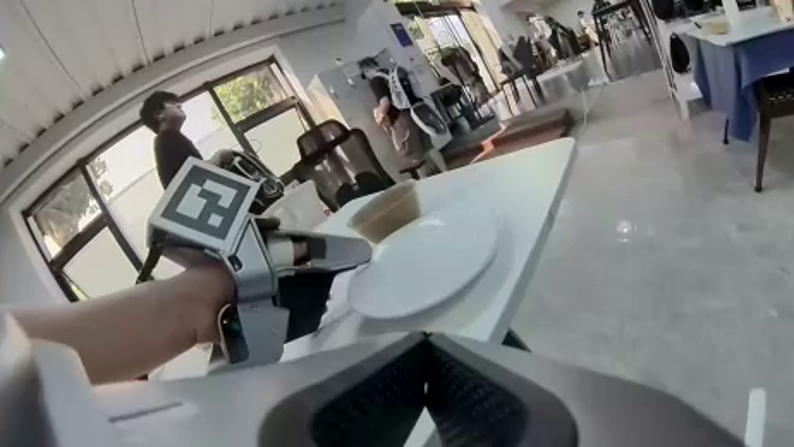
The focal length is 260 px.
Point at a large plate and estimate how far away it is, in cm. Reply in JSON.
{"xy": [444, 251], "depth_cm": 24.6}
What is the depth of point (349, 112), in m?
2.820
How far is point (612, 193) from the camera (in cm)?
132.8
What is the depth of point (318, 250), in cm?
21.6
